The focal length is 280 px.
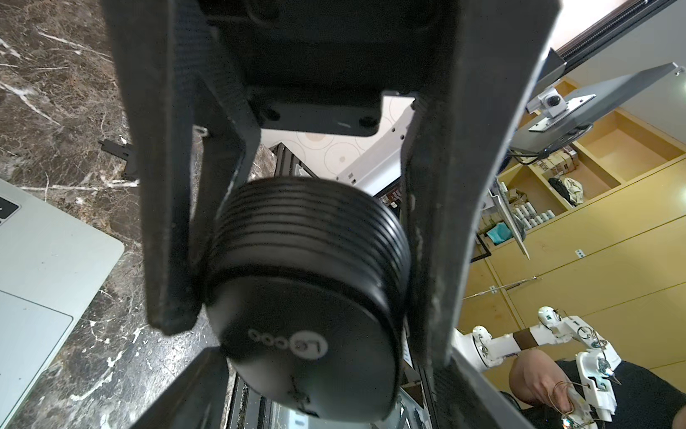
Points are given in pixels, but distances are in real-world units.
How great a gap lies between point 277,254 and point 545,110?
861 millimetres

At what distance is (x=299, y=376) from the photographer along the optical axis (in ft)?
0.264

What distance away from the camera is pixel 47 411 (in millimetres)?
217

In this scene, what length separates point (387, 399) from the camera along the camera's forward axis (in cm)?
8.0

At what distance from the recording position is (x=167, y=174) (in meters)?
0.061

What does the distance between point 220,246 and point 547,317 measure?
1031 millimetres

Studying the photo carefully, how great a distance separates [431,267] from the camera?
6.4 cm

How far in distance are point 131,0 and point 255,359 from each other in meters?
0.089

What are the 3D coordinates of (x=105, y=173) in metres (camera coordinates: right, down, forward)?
(-0.299, -0.048, 0.334)

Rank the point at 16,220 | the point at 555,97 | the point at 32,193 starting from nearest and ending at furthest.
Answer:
the point at 16,220
the point at 32,193
the point at 555,97

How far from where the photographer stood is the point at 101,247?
0.290 meters

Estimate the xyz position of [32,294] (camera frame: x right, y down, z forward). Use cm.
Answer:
(-26.9, 6.5, 23.1)

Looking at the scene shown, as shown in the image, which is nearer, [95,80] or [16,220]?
[16,220]

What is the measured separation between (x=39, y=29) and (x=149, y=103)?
0.510 meters

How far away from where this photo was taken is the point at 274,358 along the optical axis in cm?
7.8

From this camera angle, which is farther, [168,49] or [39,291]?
[39,291]

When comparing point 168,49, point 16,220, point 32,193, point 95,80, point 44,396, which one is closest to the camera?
point 168,49

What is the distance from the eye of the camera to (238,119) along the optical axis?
0.320 ft

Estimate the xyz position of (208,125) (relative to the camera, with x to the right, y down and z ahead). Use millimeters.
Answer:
(-47, -29, 94)

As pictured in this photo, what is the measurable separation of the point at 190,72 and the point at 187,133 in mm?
14

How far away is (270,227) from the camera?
66mm

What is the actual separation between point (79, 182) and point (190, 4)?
0.361 meters

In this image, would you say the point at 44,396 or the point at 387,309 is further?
the point at 44,396
